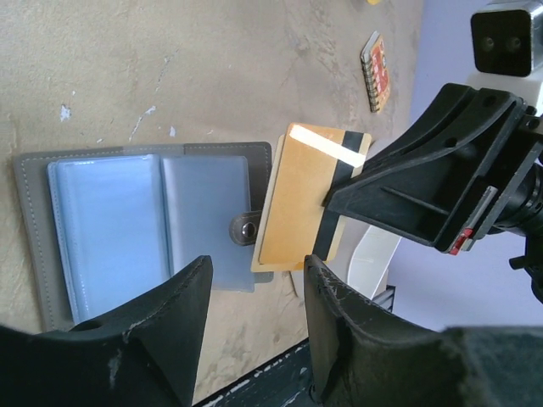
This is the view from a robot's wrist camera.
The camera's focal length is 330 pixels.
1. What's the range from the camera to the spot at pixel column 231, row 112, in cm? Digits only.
28.2
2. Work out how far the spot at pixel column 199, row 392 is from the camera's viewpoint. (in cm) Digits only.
29.4
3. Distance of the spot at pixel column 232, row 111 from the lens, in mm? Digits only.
283
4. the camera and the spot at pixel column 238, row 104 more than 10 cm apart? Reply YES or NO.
YES
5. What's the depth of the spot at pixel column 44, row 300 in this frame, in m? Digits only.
0.181
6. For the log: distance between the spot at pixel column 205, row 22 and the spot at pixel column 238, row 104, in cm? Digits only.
6.8
